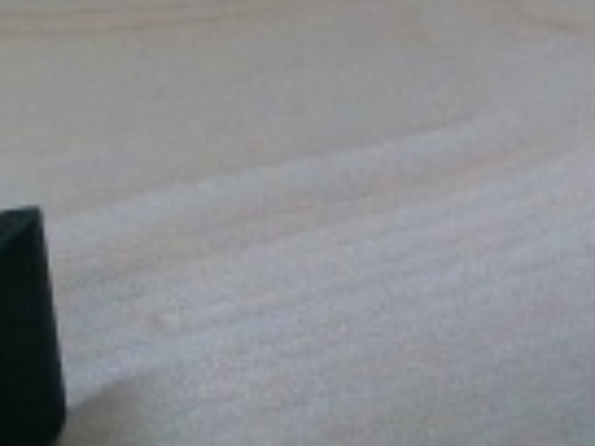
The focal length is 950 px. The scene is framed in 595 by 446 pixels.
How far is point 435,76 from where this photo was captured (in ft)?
0.523

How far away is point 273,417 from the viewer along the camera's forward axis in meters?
0.126

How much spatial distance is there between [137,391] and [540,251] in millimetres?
59

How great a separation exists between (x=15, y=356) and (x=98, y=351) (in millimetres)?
46

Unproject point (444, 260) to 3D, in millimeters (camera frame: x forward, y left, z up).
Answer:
(137, -22, -5)

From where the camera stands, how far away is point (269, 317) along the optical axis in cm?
13.5

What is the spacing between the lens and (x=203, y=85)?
16.3 centimetres

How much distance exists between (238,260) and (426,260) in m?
0.027

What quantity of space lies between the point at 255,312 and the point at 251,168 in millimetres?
26

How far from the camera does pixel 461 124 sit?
0.500ft

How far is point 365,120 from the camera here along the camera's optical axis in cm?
15.5

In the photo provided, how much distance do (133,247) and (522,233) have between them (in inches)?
2.26

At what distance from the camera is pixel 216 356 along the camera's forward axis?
13.2 cm

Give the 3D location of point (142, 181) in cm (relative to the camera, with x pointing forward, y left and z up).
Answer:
(15.2, 2.3, 0.7)

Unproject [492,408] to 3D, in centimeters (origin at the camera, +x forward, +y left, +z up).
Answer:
(12.3, -2.6, -2.4)

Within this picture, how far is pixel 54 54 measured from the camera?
17.1 centimetres

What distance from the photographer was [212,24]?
172 mm

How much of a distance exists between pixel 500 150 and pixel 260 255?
41 mm
